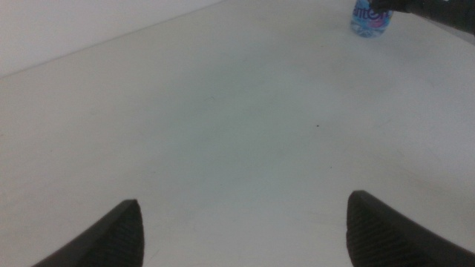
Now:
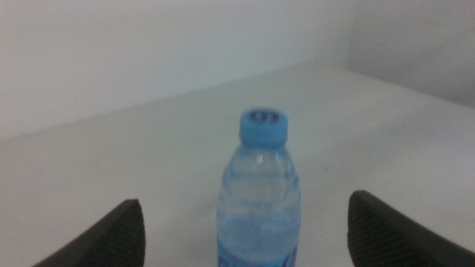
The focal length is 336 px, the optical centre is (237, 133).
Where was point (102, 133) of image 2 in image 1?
[98, 73]
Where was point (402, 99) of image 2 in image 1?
[411, 36]
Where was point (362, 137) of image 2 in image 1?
[361, 87]
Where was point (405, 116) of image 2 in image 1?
[410, 61]
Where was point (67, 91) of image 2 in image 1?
[56, 27]
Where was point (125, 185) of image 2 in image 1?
[127, 140]
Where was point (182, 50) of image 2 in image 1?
out of view
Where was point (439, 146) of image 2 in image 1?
[436, 101]
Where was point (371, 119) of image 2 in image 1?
[374, 64]
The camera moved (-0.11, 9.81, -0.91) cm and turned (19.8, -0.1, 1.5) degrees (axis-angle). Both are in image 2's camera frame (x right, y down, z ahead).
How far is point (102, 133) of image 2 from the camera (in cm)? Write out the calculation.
Match in image 1: (98, 73)
Lens distortion: small
Without the rotation = (98, 73) rotated by (-19.8, 0.1, -1.5) degrees = (99, 194)
Disparity in y = 194 − 133 = 61 px
Pixels from centre = 194 − 133 = 61 px
Depth = (focal length × move down − pixels from centre × move ahead) / disparity = (336 × 9.81 − 61 × (-0.91)) / 61 = (3296.16 − (-55.51)) / 61 = 3351.67 / 61 = 54.9 cm
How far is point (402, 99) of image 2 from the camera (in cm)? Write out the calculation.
Match in image 1: (411, 36)
Lens distortion: small
Without the rotation = (411, 36) rotated by (-19.8, 0.1, -1.5) degrees = (404, 150)
Disparity in y = 150 − 99 = 51 px
Pixels from centre = 150 − 133 = 17 px
Depth = (focal length × move down − pixels from centre × move ahead) / disparity = (336 × 9.81 − 17 × (-0.91)) / 51 = (3296.16 − (-15.47)) / 51 = 3311.63 / 51 = 64.9 cm
